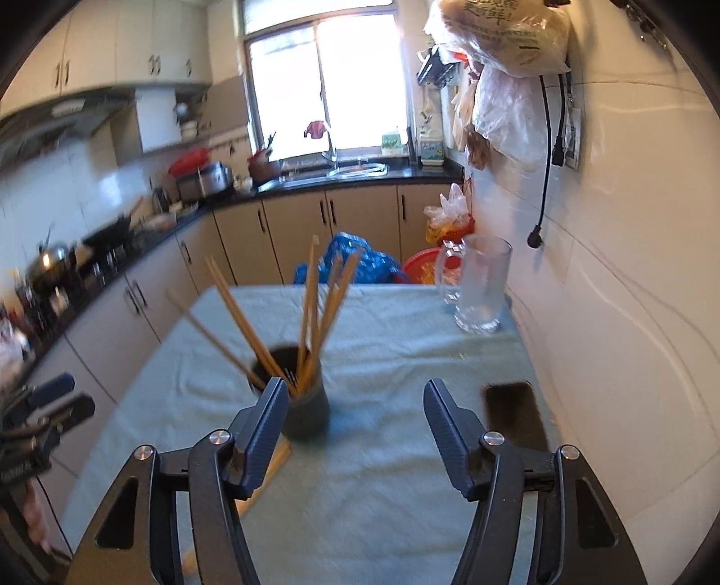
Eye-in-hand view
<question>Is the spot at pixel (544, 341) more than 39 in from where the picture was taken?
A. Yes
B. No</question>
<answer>B</answer>
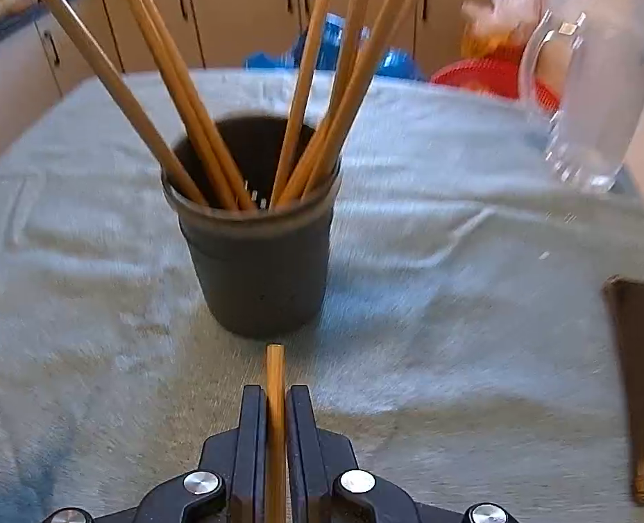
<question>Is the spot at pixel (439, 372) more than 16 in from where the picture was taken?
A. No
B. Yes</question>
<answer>A</answer>
